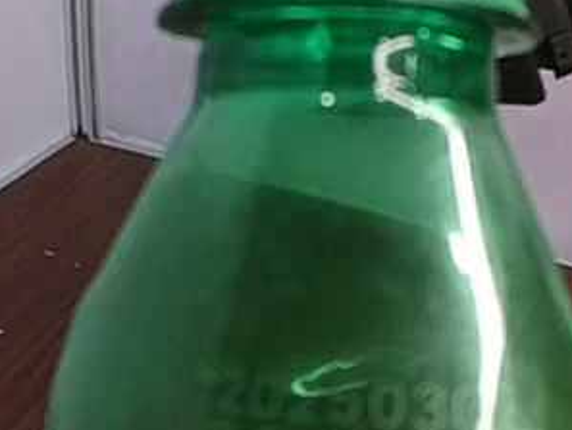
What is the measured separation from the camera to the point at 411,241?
0.185ft

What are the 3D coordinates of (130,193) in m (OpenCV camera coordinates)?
(-0.170, -0.024, 0.692)

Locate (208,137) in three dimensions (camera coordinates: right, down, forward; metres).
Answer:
(-0.008, -0.008, 0.063)

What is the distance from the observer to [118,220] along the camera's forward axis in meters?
0.65

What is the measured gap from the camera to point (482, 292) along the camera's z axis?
5.7 cm

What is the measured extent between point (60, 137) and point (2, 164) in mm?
111

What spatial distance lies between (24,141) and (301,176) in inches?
29.91

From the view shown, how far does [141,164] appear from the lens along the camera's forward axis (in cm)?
74.7

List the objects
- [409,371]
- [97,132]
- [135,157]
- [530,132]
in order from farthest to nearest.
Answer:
[97,132]
[135,157]
[530,132]
[409,371]

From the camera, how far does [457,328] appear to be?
0.06 m

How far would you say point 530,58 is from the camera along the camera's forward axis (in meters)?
0.24

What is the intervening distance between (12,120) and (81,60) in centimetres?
13.1

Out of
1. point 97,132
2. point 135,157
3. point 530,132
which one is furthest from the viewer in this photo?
point 97,132

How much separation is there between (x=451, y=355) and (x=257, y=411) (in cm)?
1.7

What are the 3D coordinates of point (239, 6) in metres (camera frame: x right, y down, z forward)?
(-0.005, -0.021, 0.063)

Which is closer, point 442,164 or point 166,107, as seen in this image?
point 442,164

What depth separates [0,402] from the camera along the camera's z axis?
428 mm

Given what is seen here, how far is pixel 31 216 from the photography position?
63.6 centimetres

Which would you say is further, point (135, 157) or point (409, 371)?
point (135, 157)

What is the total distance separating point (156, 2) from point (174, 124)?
6.07 inches

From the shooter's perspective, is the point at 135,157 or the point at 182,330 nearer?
the point at 182,330

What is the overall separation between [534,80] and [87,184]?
0.56 metres

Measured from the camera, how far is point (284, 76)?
0.199 feet
